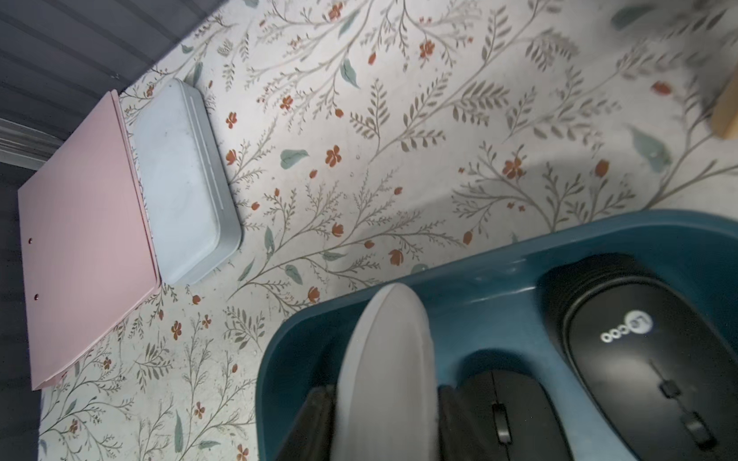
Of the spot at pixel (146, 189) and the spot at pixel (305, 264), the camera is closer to the spot at pixel (305, 264).
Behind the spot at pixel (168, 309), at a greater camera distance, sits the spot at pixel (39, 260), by 109 mm.
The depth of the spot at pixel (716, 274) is 118 mm.
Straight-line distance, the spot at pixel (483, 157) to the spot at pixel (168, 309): 341 mm.
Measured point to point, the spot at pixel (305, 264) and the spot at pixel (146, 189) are 202 mm apart.
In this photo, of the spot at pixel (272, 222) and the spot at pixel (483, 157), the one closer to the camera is the spot at pixel (483, 157).
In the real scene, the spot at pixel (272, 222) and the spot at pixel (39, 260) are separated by 408 mm, point to point.
